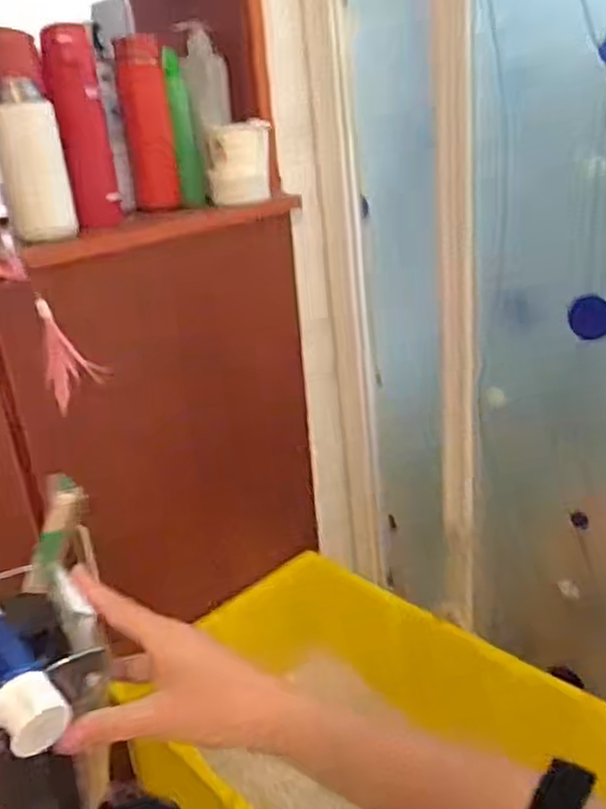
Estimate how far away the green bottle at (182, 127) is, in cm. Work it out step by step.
Edge pixels: (172, 48), (196, 207)
True size ≈ 24.2 cm
Apparent size = √((196 - 172)² + (207 - 48)²) = 161 px
Focal length ≈ 720 px
Distance from the camera = focal length × true size / apparent size = 720 × 24.2 / 161 = 108.2 cm
